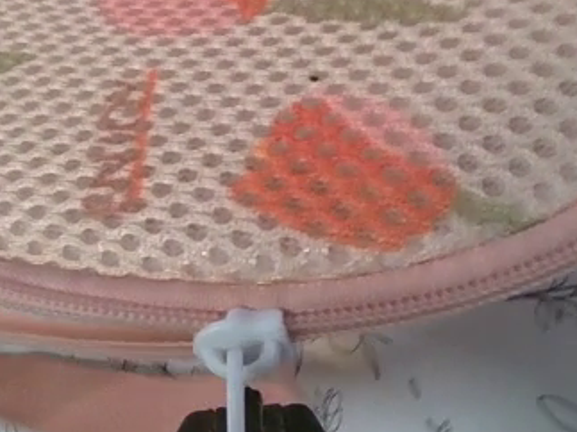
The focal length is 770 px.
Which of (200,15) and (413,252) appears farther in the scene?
(200,15)

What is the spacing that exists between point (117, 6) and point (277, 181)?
4.1 centimetres

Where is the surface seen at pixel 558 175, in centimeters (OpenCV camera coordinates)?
(3.0, -0.5, 8.7)

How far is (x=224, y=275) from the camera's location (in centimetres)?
8.6

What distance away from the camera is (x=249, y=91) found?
0.098 meters

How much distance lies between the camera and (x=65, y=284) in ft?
0.293

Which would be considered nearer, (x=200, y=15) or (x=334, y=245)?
(x=334, y=245)

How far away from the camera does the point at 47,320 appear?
9.4 cm

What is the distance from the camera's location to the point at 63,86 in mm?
102

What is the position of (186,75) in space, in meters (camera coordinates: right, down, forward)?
(-0.014, -0.019, 0.100)

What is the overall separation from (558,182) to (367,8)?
3.5 cm

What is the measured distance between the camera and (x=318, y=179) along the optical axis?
90 mm

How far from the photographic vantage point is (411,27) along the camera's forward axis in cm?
9.9

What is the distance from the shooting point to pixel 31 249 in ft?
0.297

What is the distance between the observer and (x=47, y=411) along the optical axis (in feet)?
0.595

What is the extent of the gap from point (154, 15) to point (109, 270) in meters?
0.040

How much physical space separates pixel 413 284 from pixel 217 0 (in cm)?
5.0

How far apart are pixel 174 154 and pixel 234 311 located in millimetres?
22

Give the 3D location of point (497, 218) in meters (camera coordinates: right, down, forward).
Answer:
(0.023, 0.000, 0.087)

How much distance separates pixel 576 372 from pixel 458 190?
0.231 feet
